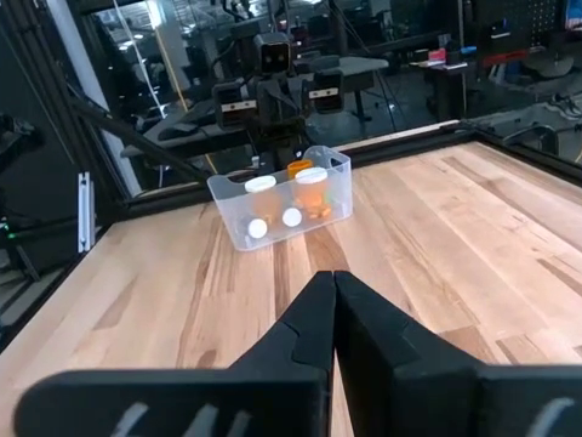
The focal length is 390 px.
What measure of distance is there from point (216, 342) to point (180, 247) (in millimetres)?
252

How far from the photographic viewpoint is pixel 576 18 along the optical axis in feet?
7.283

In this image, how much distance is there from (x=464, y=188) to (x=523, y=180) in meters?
0.079

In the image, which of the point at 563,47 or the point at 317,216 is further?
the point at 563,47

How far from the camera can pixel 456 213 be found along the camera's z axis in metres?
0.509

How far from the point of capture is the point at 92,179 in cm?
72.9

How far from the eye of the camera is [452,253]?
1.404 ft

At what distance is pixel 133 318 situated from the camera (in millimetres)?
450

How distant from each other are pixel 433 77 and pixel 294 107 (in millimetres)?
2323

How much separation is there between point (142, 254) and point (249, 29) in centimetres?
37.3

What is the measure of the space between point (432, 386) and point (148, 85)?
390.5 cm

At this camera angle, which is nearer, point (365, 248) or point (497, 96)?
point (365, 248)

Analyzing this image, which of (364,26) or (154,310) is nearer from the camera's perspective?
(154,310)

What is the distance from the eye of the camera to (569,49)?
86.58 inches

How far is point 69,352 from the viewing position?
1.370ft

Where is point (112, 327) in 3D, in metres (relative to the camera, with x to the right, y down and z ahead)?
(-0.200, 0.122, 0.442)

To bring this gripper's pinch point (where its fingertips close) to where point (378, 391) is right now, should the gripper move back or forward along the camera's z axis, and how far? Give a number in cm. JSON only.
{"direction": "back", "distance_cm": 4.5}

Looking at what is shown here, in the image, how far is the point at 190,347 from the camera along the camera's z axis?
0.381 m

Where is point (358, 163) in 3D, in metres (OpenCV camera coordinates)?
(0.130, -0.106, 0.755)

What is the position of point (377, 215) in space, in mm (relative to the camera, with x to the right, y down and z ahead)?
(122, -4, 551)

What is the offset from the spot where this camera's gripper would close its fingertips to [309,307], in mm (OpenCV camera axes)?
(-9, 0, -29)

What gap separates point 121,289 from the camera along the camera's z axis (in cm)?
52.0

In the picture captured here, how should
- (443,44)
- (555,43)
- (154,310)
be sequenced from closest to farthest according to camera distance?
(154,310) → (555,43) → (443,44)

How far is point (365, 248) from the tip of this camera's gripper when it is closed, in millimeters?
377

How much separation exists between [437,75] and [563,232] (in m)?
2.352

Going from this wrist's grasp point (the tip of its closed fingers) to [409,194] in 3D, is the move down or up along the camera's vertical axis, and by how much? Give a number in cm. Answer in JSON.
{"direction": "up", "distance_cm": 5.4}

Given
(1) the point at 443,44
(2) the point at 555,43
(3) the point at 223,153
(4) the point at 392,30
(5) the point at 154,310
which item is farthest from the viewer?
(4) the point at 392,30
